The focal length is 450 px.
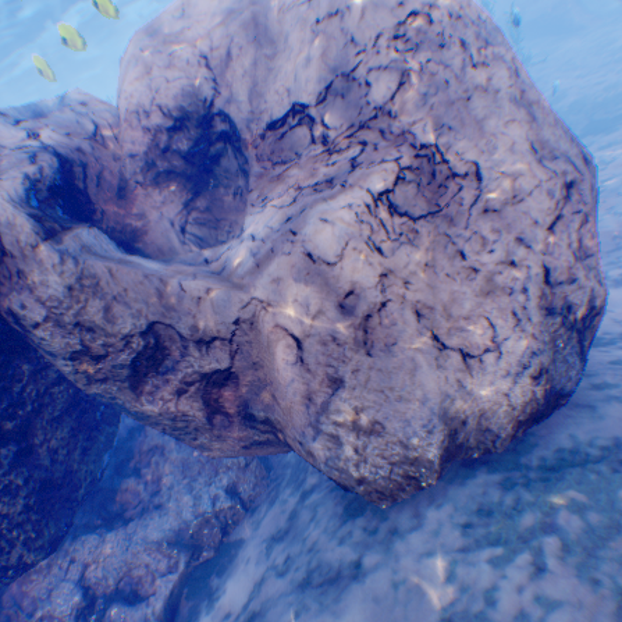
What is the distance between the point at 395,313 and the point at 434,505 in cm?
181

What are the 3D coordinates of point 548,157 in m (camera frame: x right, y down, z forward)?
(2.32, -1.47, 4.86)

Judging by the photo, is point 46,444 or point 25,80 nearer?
point 46,444

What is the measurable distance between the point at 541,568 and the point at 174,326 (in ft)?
12.7

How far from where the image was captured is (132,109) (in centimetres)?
566

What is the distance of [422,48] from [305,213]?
2.06 metres

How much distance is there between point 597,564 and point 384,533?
1.58 m

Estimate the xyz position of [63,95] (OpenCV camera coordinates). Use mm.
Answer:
(-3406, -2910, 6170)

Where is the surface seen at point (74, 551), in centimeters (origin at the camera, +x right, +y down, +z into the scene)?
(-333, 339, 563)

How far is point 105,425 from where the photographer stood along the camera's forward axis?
6018 millimetres

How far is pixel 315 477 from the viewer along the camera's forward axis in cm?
555

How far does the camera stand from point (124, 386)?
15.7ft

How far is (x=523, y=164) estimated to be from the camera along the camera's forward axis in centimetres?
469

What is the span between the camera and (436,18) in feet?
16.4

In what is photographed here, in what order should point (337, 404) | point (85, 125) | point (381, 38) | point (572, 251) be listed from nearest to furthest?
point (337, 404)
point (572, 251)
point (381, 38)
point (85, 125)

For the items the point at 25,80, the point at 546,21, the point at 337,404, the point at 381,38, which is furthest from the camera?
the point at 25,80

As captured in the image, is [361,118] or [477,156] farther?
[361,118]

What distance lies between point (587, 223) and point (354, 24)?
309 cm

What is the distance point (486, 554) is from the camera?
11.4 ft

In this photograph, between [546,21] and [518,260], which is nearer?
[518,260]

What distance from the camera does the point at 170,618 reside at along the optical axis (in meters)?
5.46

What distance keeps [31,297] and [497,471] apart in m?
4.73

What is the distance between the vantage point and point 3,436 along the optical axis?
445 cm
